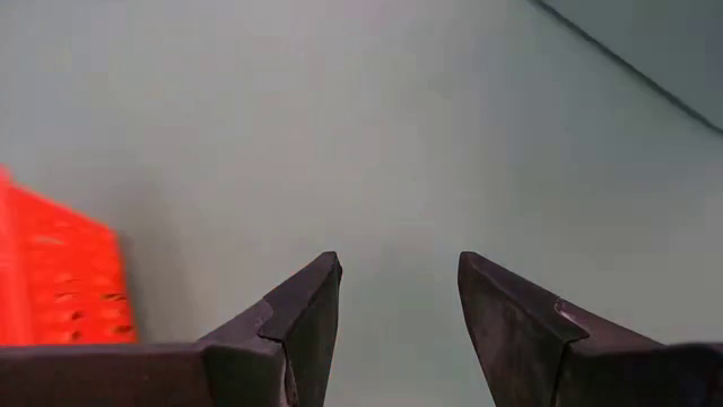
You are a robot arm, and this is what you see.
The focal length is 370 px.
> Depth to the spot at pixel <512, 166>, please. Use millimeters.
151 mm.
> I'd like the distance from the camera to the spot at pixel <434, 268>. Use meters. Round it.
0.15 m.
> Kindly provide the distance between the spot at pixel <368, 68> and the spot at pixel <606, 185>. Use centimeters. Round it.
11 cm.
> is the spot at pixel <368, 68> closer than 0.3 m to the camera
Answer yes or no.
Yes.
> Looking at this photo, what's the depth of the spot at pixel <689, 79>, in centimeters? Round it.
14 cm.
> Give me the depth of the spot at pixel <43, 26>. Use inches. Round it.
8 in.
